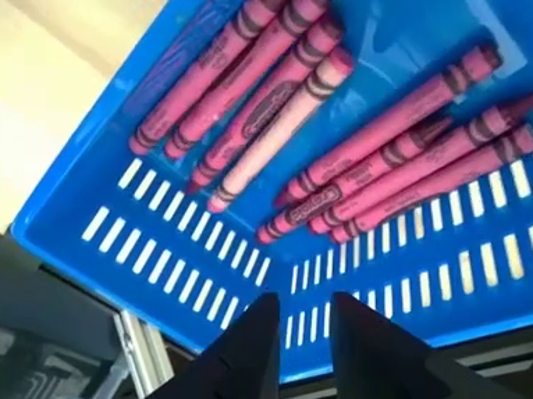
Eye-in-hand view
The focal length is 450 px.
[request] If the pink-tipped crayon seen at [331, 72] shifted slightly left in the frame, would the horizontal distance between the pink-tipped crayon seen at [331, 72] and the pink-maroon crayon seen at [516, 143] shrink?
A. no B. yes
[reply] A.
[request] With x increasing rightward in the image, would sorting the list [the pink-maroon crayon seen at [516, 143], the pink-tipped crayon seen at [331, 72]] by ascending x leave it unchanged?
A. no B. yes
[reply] A.
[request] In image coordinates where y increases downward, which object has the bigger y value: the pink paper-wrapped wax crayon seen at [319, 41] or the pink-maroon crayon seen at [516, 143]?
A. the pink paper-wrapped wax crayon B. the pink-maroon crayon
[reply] B.
